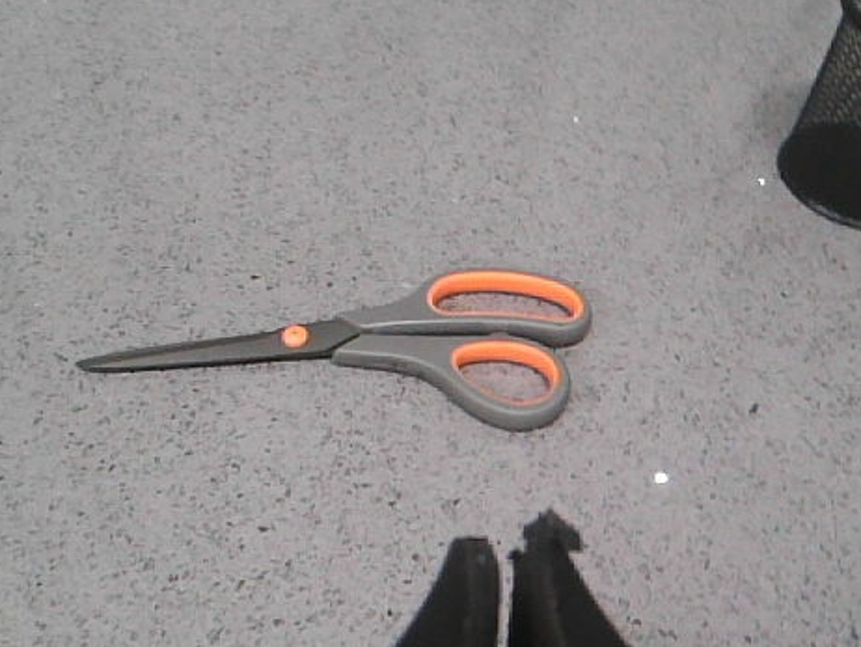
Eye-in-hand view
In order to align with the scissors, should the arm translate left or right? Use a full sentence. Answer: The scissors lies to the gripper's left.
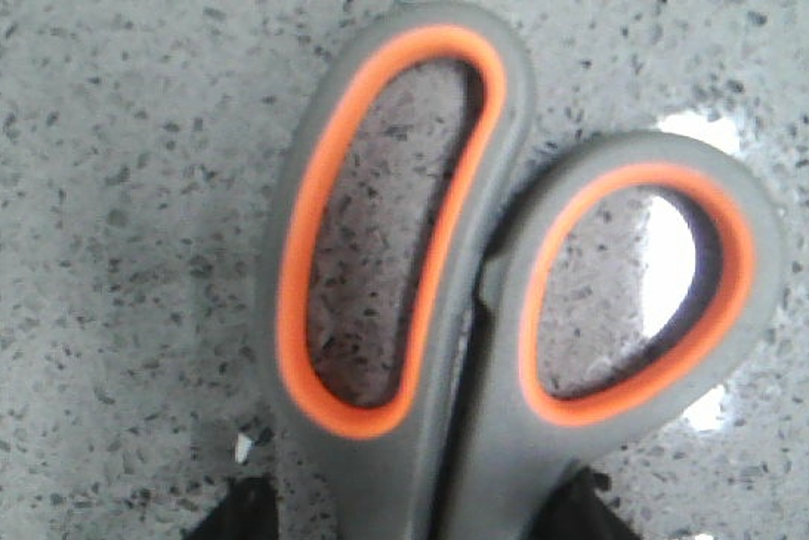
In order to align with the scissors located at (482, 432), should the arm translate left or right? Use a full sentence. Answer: The scissors located at (482, 432) lies to the gripper's right.
